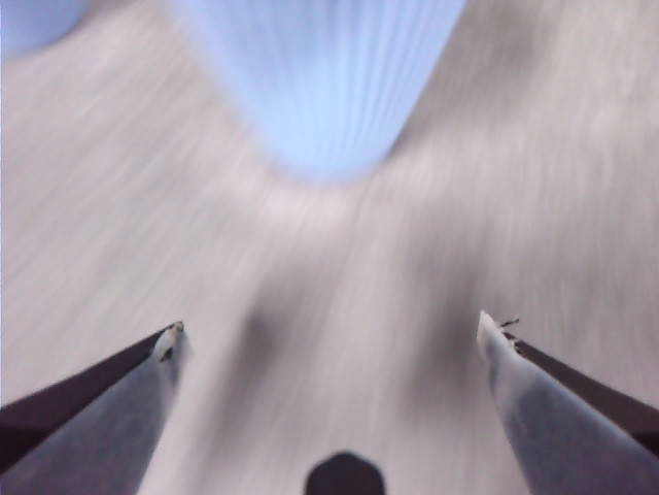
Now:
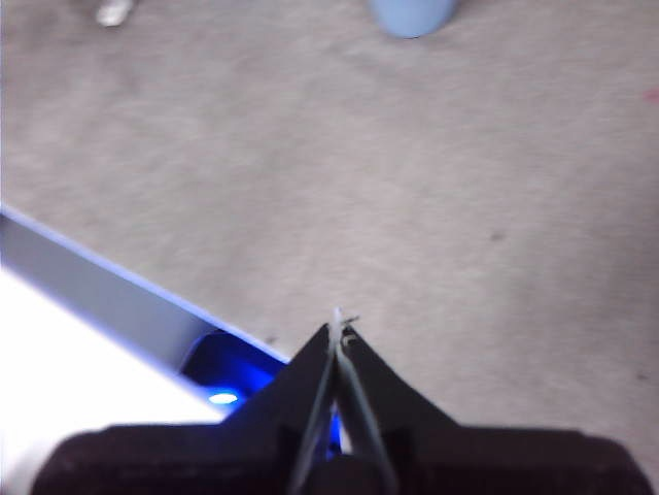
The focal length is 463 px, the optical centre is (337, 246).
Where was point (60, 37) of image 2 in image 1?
out of view
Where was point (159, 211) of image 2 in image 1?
out of view
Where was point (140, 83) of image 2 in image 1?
out of view
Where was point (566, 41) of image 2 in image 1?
[617, 223]
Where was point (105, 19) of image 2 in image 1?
out of view
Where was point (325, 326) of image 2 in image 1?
on the gripper
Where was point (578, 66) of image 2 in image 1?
[642, 275]
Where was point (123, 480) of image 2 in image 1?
on the gripper
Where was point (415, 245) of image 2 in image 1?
out of view
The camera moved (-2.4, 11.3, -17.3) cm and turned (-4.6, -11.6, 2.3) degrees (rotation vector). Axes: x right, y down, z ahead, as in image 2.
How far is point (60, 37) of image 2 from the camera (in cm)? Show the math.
Match in image 1: out of view, so can't triangulate
Depth by eye ≈ 41.2 cm
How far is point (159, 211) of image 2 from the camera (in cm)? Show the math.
Match in image 1: out of view, so can't triangulate
Depth by eye ≈ 35.6 cm
